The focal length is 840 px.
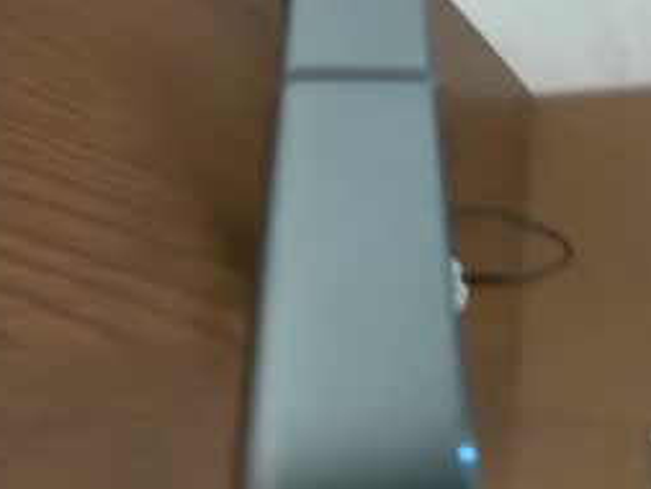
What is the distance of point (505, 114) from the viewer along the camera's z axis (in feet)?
3.309

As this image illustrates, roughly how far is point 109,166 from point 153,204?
0.039 m

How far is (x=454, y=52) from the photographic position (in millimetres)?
841

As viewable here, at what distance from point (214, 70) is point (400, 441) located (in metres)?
0.442

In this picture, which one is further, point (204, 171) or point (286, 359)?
point (204, 171)

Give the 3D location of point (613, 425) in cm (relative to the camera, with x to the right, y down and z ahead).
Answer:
(34.7, 21.8, 100.6)

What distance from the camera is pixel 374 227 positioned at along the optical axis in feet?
0.259

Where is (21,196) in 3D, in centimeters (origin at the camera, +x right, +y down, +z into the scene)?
(-13.2, -2.1, 36.6)

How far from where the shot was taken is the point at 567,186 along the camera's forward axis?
3.513 ft

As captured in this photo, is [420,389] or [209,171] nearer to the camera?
[420,389]

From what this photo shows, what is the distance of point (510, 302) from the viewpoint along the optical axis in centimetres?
103.8

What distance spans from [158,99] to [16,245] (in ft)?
0.390

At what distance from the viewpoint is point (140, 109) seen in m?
0.430

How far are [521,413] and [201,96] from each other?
2.400ft

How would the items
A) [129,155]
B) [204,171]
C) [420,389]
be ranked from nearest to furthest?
[420,389] < [129,155] < [204,171]

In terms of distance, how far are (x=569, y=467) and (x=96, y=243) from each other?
790 millimetres

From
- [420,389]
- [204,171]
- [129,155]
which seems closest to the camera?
[420,389]

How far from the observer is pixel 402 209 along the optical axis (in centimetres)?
8.0

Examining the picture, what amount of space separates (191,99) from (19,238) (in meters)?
0.143

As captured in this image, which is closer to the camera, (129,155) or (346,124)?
(346,124)

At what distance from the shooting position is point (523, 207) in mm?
1086

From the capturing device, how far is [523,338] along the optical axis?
1.075 meters

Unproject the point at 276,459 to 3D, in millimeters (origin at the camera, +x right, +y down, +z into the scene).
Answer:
(-4, 16, 64)
